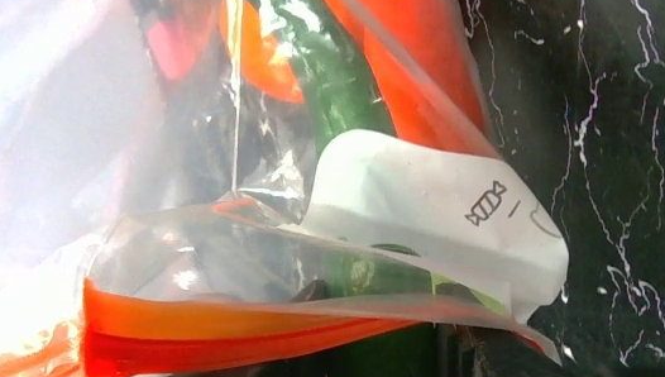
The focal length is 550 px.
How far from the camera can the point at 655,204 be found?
0.171 meters

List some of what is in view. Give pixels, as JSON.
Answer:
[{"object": "zipper strip", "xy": [231, 333]}]

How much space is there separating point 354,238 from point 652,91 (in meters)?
0.108

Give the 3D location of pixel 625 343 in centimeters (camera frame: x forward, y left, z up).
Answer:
(20.0, -11.6, -6.1)

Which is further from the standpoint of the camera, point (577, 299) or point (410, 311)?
point (577, 299)

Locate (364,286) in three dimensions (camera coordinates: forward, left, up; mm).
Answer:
(122, -7, -22)

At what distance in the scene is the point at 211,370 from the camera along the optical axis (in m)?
0.087

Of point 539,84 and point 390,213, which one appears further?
point 539,84

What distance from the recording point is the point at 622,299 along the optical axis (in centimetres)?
19.4

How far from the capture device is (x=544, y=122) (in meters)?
0.200

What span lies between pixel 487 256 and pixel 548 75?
10.1cm

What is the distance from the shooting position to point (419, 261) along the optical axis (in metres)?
0.120

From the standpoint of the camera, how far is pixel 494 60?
211mm

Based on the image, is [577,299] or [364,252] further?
[577,299]

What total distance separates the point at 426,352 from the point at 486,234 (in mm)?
30

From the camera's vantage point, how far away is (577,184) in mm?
196

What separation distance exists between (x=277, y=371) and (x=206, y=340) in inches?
0.48

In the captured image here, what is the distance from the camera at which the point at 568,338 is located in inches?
8.89
